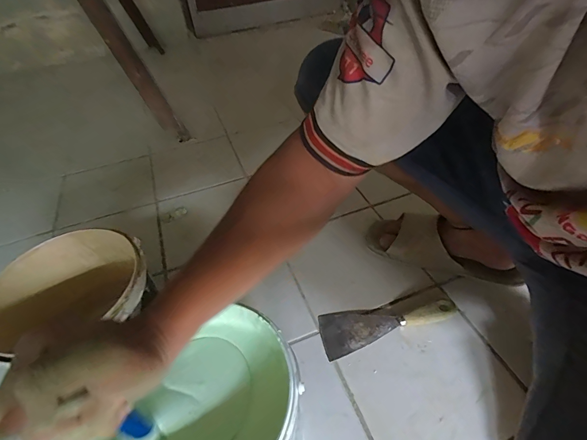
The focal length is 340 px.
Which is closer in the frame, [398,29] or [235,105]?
[398,29]

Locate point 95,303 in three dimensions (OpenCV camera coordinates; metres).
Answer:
(-0.310, 0.132, 0.529)

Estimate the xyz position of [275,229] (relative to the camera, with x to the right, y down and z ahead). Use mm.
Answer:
(-16, 8, 286)

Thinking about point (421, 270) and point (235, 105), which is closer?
point (421, 270)

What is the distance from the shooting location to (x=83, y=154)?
57.16 inches

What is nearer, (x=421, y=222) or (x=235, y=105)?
(x=421, y=222)

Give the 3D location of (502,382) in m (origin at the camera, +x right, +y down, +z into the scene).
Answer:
(0.280, 0.219, 0.452)

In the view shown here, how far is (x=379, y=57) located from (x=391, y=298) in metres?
0.420

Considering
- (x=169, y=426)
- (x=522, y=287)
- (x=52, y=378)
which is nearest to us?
(x=52, y=378)

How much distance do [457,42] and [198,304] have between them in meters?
0.245

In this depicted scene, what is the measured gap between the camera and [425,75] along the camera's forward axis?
0.231m

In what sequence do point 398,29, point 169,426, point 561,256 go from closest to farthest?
point 398,29 < point 561,256 < point 169,426

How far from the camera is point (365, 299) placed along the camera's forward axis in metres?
0.565

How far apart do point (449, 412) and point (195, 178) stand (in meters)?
0.691

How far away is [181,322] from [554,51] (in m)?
0.276

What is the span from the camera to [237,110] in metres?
1.935

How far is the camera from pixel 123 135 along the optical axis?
139.4 centimetres

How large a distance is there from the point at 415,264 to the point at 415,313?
0.110 metres

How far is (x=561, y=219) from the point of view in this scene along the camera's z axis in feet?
0.697

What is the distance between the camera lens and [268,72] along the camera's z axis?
6.279 ft

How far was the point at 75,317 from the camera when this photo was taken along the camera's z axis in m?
0.520

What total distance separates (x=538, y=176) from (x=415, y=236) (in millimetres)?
350

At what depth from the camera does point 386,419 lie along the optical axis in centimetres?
43.6
